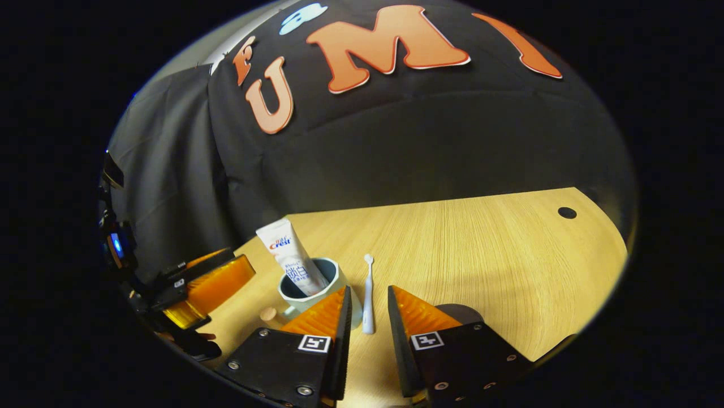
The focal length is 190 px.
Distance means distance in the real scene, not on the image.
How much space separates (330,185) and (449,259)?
441 mm

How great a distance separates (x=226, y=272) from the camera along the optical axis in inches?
4.99

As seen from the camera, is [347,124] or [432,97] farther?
[347,124]

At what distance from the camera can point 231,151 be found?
682 mm

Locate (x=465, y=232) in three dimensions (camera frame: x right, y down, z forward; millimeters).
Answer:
(197, 49, 310)

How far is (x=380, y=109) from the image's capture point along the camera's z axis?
1.236 feet

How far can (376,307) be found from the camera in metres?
0.215

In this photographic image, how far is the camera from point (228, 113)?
0.604m

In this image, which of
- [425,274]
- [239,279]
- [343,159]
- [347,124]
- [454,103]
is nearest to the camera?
[239,279]

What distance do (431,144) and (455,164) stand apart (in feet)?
0.258

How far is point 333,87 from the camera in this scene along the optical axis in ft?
1.243

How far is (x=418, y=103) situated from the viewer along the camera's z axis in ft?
1.093

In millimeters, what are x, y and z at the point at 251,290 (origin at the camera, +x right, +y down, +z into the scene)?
(-244, 202, 304)

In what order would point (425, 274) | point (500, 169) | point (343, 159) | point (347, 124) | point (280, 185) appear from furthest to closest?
point (280, 185)
point (343, 159)
point (347, 124)
point (500, 169)
point (425, 274)

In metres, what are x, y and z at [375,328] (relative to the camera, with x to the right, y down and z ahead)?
(0.015, 0.170, 0.181)

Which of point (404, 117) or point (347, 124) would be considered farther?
point (347, 124)

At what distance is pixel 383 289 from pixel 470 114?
42.8 centimetres

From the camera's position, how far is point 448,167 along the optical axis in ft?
1.299

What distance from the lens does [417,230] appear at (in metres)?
0.371

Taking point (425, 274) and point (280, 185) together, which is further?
point (280, 185)

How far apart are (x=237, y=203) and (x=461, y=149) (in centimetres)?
96.3

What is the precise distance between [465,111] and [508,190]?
0.245 m

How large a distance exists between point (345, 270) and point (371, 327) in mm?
147
